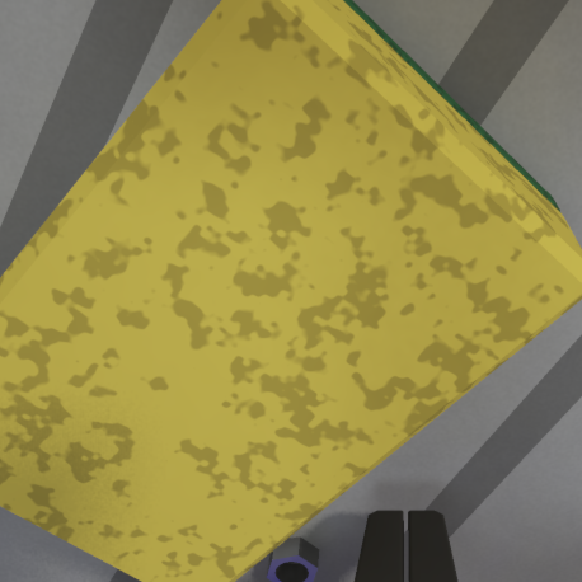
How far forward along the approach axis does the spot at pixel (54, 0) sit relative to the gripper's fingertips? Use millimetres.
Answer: 10 mm
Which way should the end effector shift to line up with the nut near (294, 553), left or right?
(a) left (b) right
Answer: a
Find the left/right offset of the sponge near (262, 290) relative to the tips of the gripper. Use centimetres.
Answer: left 1.9 cm
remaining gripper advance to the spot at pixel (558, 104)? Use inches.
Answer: 0.5 in
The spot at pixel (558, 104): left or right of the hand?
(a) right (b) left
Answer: a
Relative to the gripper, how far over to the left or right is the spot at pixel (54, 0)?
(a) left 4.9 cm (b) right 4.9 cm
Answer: a
